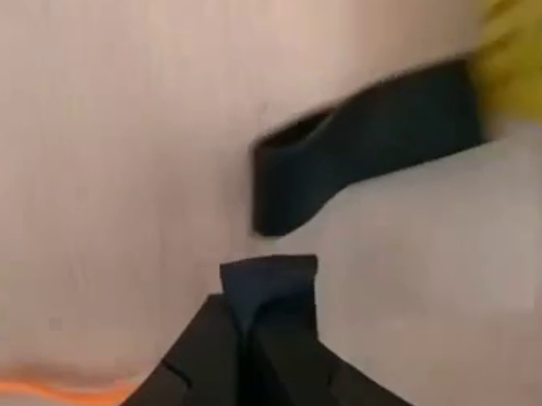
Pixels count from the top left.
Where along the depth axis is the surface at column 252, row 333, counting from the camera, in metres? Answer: Close to 0.086 m.
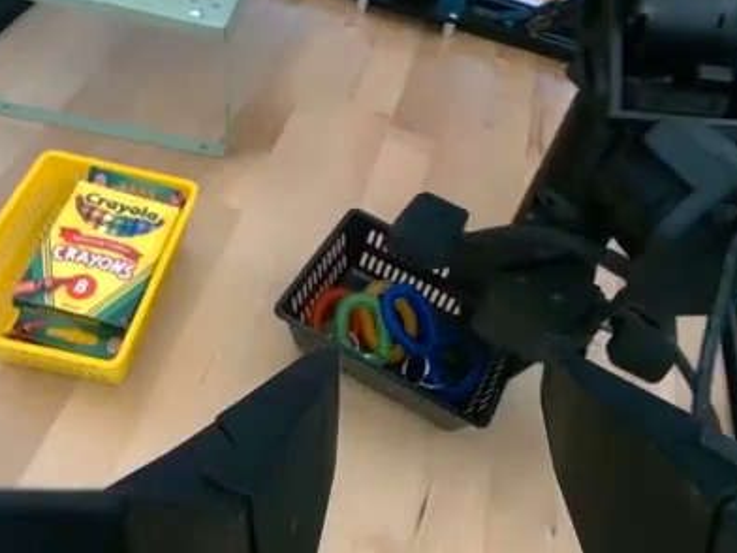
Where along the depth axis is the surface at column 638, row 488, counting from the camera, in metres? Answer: Close to 0.073 m.
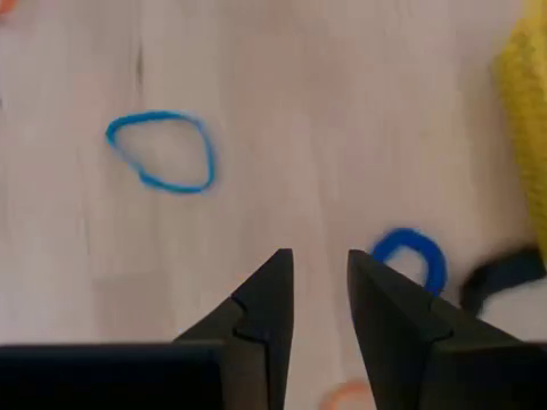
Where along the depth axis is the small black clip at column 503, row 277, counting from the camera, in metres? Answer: Close to 0.208 m.
